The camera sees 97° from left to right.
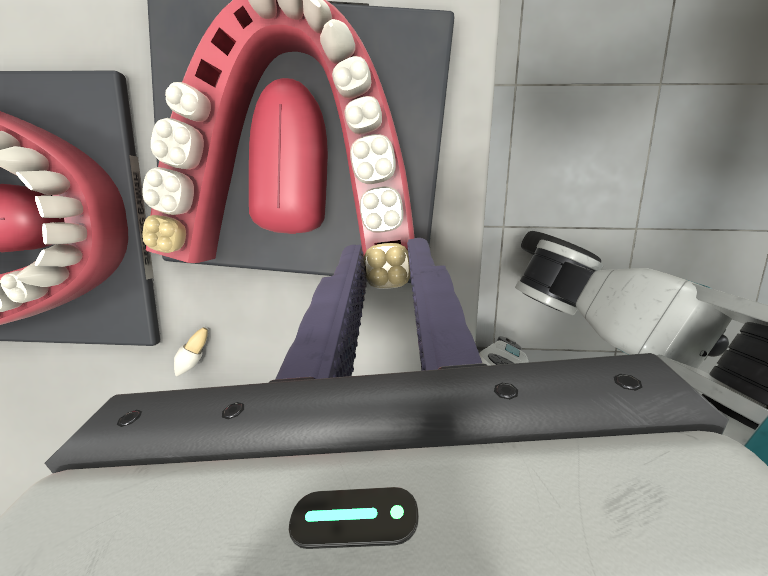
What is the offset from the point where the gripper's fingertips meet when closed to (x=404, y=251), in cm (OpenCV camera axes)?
(1.0, -0.4, -0.9)

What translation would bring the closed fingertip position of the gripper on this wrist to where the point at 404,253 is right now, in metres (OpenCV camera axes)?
(0.010, -0.003, -0.010)

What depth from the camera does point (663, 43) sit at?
3.069ft

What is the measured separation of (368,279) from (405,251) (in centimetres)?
2.7

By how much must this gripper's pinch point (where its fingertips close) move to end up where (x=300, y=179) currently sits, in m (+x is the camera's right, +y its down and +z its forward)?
(-0.066, -0.066, 0.053)

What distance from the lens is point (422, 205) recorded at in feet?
0.955

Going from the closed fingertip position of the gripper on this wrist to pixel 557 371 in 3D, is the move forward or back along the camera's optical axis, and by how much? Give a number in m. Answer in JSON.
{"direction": "back", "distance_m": 0.134}

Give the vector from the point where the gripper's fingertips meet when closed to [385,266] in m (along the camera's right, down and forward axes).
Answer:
(-0.001, 0.004, -0.007)

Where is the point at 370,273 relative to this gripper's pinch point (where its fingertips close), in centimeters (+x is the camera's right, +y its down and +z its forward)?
(-1.0, 0.8, -0.7)

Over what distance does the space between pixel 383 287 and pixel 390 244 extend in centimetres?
2.6

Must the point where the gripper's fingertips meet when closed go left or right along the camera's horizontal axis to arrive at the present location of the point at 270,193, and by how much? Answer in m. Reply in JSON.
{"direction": "left", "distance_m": 0.089}

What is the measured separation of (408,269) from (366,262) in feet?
0.082

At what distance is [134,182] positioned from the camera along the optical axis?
0.991 ft

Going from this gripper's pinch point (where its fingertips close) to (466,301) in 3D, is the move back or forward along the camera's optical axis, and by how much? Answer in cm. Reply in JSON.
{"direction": "forward", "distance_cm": 11.1}

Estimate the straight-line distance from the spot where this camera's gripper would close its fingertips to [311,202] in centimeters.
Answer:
9.8

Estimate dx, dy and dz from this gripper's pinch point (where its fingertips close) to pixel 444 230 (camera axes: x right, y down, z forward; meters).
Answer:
(0.053, -0.035, 0.099)

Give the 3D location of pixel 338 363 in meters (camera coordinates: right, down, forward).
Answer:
(-0.015, 0.024, 0.111)

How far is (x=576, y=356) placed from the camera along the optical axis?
1135 mm

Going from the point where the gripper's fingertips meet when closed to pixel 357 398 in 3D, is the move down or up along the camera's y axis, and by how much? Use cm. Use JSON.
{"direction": "down", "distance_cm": 4.1}

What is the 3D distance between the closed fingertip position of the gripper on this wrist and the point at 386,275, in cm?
1.3
